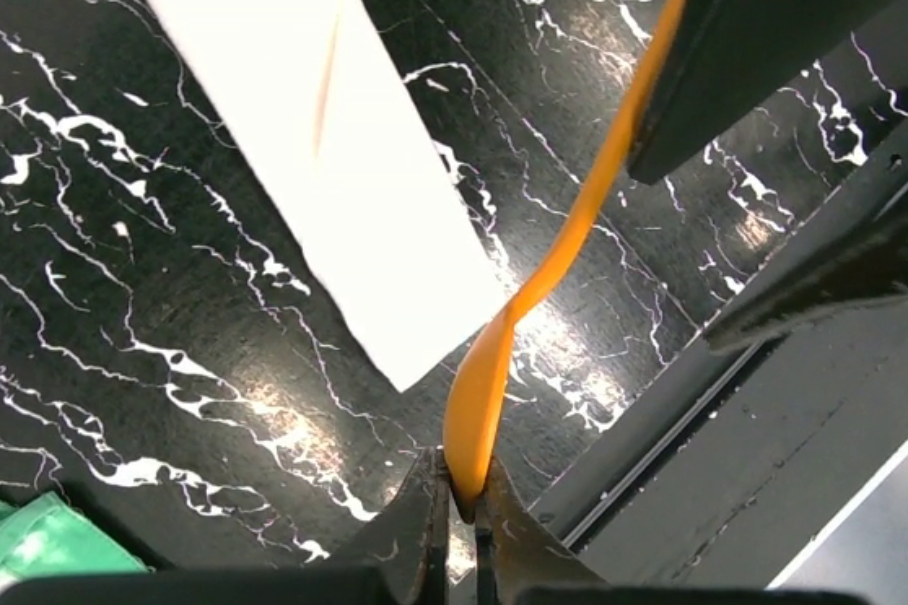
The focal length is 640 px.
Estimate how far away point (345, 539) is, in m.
0.35
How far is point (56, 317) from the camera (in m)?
0.30
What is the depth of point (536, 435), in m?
0.36
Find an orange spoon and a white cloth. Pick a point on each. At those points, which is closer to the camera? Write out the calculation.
Orange spoon: at (477, 392), depth: about 12.5 cm
White cloth: at (288, 59), depth: about 26.8 cm
Compare the depths: 12.5 < 26.8
Closer: orange spoon
